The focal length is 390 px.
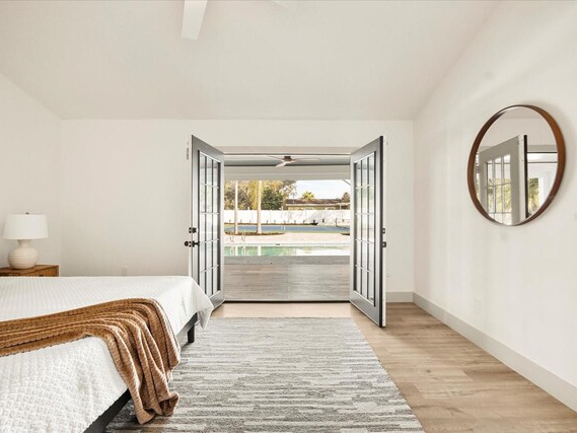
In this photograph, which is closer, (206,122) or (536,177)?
(536,177)

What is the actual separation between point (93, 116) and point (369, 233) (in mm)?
3626

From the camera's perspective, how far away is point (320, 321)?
156 inches

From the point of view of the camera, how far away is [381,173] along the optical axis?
3.87 m

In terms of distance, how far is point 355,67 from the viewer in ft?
12.9

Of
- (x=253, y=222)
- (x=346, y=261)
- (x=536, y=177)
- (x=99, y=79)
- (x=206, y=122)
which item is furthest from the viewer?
(x=253, y=222)

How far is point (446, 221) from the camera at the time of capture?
12.9 ft

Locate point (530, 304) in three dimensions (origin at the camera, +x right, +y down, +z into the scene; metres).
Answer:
(1.64, 0.60, 2.62)

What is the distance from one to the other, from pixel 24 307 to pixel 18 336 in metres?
0.66

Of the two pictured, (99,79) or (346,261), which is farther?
(346,261)

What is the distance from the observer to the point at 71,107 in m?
4.58

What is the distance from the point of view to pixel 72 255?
4.82 metres

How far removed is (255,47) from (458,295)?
10.0 feet

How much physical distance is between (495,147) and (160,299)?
267 centimetres

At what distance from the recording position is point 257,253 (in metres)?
12.1

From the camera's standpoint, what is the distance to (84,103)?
4513 mm

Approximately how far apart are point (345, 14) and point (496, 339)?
116 inches

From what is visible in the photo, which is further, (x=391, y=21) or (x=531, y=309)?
(x=391, y=21)

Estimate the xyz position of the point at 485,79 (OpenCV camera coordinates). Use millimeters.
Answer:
(1651, -1149, 3242)

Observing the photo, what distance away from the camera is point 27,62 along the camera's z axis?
12.4 feet

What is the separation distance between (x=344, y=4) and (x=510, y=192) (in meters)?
2.00

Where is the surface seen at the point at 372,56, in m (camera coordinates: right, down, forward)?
(0.83, -1.57, 3.80)

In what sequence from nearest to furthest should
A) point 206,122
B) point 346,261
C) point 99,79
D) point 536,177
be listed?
1. point 536,177
2. point 99,79
3. point 206,122
4. point 346,261
